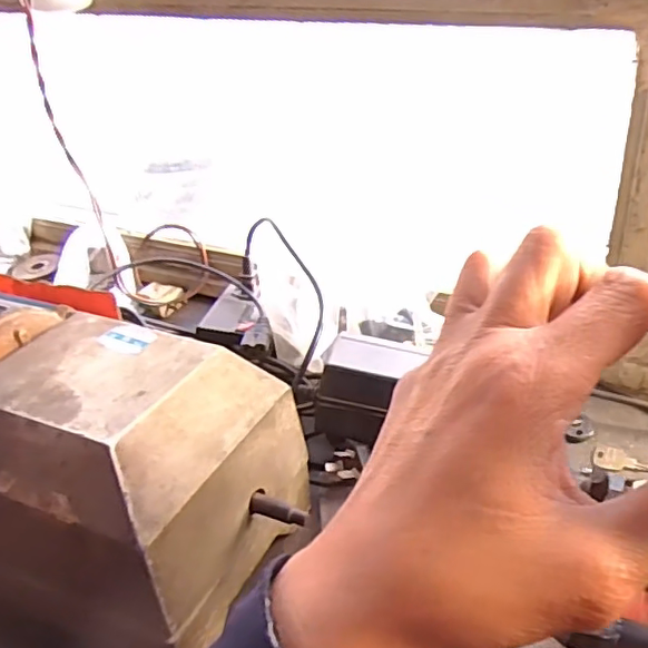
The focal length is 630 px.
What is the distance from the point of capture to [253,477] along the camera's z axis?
0.38 m

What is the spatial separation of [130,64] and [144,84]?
0.03 metres

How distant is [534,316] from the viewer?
19.4 cm

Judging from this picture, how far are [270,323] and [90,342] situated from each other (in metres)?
0.19

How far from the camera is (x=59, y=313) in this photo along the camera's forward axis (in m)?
0.44

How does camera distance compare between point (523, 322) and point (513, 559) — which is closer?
point (513, 559)

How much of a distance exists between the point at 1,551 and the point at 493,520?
341 millimetres

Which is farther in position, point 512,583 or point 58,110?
point 58,110

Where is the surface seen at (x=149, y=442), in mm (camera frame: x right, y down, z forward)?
(-87, 61, 333)

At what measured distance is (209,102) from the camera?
690 mm

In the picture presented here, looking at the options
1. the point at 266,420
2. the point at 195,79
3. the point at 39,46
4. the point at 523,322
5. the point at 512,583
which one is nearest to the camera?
the point at 512,583

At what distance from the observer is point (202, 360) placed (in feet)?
1.23

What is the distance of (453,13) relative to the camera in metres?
0.43

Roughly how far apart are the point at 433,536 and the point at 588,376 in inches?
2.48

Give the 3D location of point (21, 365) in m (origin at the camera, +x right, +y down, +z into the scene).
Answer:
(-0.170, 0.024, 0.383)

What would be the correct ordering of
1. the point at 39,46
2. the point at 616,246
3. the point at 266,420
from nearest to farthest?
the point at 266,420
the point at 616,246
the point at 39,46

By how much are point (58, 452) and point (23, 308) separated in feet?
0.43

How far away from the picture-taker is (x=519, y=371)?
17.4cm

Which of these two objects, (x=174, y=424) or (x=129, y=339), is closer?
(x=174, y=424)

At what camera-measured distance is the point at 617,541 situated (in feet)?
0.52

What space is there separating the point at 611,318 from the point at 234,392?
245 millimetres

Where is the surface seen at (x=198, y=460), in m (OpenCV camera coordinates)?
(-0.065, 0.073, 0.347)

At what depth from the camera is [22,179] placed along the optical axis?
0.79 m
